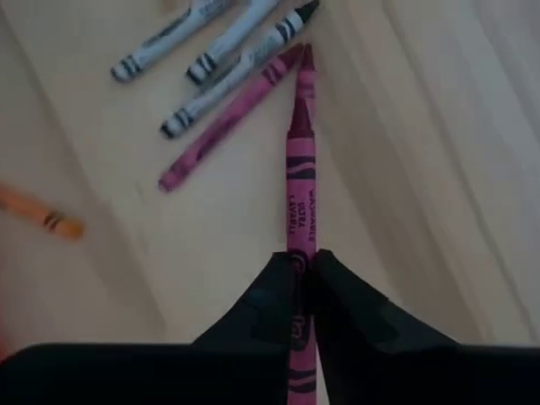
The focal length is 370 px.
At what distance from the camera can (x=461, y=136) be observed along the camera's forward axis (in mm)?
165

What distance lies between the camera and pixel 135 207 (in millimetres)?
176

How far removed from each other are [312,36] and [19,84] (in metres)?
0.14

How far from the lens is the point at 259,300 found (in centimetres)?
7.3

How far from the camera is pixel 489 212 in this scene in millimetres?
167

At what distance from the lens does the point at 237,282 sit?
0.18 metres

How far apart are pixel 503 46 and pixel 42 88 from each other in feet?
0.70

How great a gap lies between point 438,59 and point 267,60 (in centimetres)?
7.6

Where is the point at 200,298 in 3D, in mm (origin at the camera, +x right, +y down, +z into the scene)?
(-34, 47, 178)

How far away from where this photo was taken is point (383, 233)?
0.17 meters

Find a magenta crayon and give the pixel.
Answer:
(300, 169)

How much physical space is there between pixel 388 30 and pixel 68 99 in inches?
6.00

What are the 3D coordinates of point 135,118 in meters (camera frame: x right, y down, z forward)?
(-0.064, -0.040, 0.172)

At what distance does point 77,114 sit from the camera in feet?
0.57

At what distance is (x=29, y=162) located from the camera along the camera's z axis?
0.581 feet
